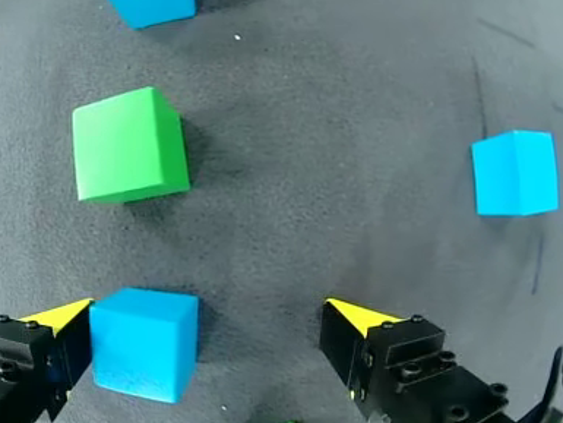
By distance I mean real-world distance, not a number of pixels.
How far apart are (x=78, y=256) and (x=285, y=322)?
3.41 inches

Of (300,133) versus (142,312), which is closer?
(142,312)

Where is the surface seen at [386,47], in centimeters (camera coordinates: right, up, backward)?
(4.7, 6.7, -11.2)

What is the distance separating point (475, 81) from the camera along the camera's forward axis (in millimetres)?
114

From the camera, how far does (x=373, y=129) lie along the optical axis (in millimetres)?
111

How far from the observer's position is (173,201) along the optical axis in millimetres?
107

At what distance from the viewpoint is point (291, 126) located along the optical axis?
10.9 cm

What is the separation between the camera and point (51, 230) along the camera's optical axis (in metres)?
0.104

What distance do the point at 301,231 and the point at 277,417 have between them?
7.9 cm

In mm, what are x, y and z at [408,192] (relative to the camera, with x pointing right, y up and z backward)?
(49, 7, -112)

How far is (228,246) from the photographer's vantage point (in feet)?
0.355

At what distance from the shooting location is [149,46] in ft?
0.350

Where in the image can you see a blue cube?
[142,343]

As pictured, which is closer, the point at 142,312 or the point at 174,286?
the point at 142,312

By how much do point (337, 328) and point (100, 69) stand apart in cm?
13.7

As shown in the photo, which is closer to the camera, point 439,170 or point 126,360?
point 126,360

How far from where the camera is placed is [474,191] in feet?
0.372

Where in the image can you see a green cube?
[127,142]

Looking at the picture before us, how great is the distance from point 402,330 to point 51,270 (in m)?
0.134
